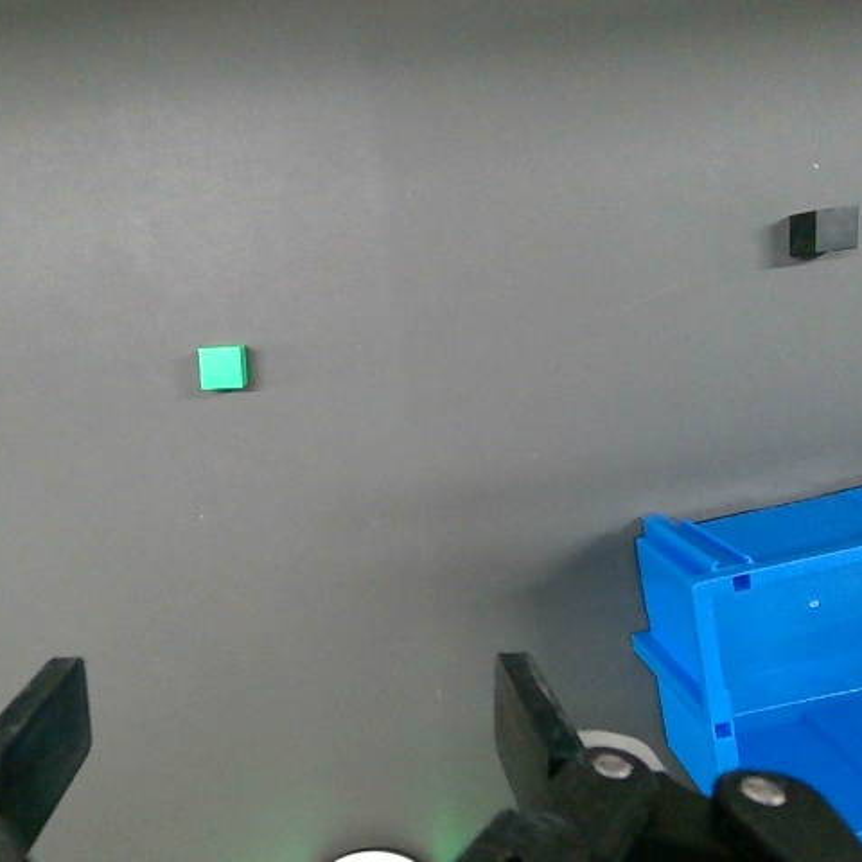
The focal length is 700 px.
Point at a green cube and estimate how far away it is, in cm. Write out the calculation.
Position in the image: (227, 360)
Endpoints: (199, 369), (247, 366)
Apparent size = √((247 - 199)² + (369 - 366)²) = 48 px
Physical size ≈ 4.1 cm
Distance = focal length × physical size / apparent size = 700 × 4.1 / 48 = 59.8 cm
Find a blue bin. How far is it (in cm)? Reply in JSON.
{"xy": [773, 645], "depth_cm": 66.0}
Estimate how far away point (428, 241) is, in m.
0.600
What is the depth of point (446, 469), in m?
0.636
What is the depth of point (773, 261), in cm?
60.3
